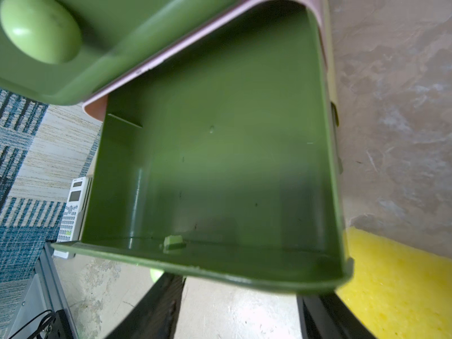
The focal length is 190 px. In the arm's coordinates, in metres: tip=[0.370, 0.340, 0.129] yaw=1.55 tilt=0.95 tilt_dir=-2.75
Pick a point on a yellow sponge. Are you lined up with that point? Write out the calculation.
Yellow sponge: at (406, 293)
Going straight down, the gripper lands at: (241, 276)
Offset right in the image ≈ 0.077 m
Offset up in the image ≈ -0.014 m
Image right, in the arm's axes = (cos(yaw), sin(yaw)) = (cos(1.55), sin(1.55)) = (0.021, 1.000)
Image up, in the arm's axes = (-sin(yaw), cos(yaw)) = (-1.000, 0.021)
Move = offset right * image right + offset up * image up = 0.077 * (0.021, 1.000) + (-0.014) * (-1.000, 0.021) = (0.016, 0.077) m
New position = tip + move = (0.370, 0.340) + (0.016, 0.077) = (0.386, 0.417) m
Distance to move = sqrt(0.016^2 + 0.077^2) = 0.079 m
Lined up (within 0.02 m)? 0.079 >= 0.02, so no
